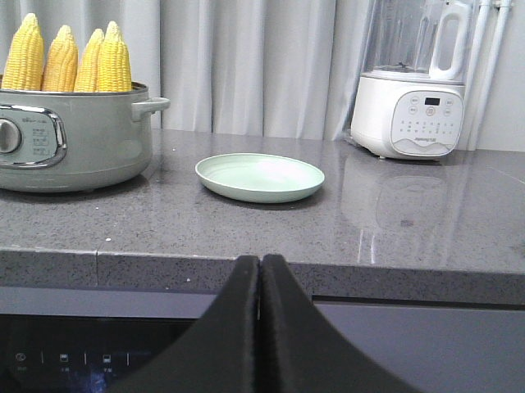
(1) Does the grey-green round pot lie closer than 90 cm to the tips of the claw? Yes or no?
Solution: yes
